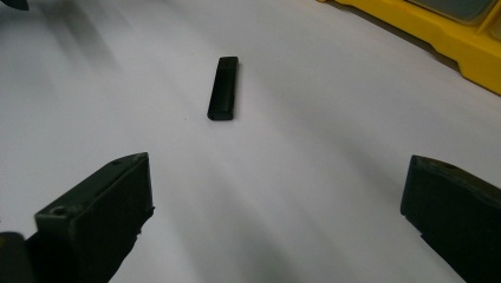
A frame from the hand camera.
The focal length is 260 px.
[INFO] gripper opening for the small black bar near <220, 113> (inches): 0.7
